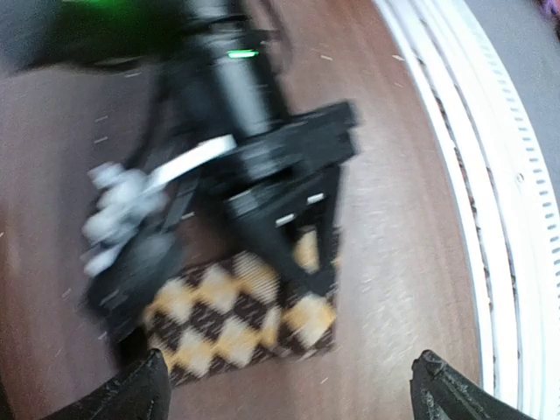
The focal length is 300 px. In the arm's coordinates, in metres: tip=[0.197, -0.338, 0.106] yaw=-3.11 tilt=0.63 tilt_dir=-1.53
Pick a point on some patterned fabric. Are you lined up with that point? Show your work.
Patterned fabric: pixel (224, 317)
Spot straight below the gripper: (291, 334)
Error right in the picture ≈ -0.046 m
Error up in the picture ≈ 0.006 m
Picture right, in the arm's axes = (cos(yaw), sin(yaw)) = (cos(-3.11), sin(-3.11)) = (-1.000, -0.032)
Picture up, in the arm's axes = (-sin(yaw), cos(yaw)) = (0.032, -1.000)
Move = error right × picture right + error up × picture up = -0.046 × (-1.000, -0.032) + 0.006 × (0.032, -1.000) = (0.046, -0.005) m
Target = tip + move = (0.197, -0.338) + (0.046, -0.005) = (0.243, -0.343) m
Length of the move = √(0.046² + (-0.005)²) = 0.046 m
Lined up (within 0.02 m)? 0.046 ≥ 0.02, so no
